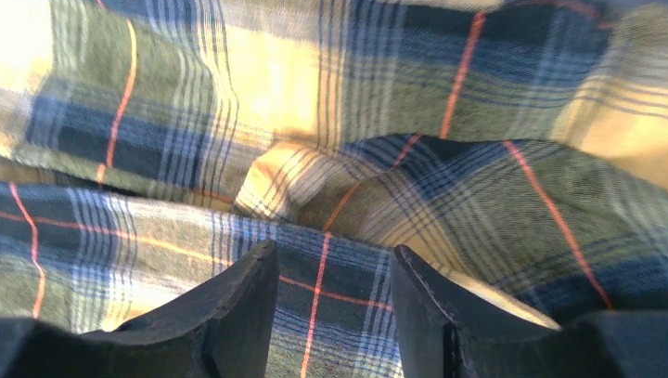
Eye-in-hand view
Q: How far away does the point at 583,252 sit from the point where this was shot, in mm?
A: 138 mm
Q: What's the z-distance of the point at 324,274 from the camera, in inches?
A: 6 in
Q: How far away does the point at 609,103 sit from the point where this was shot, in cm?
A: 12 cm
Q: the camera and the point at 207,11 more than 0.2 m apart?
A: no
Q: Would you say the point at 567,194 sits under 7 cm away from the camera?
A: no
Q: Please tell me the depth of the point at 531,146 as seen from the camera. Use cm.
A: 14 cm
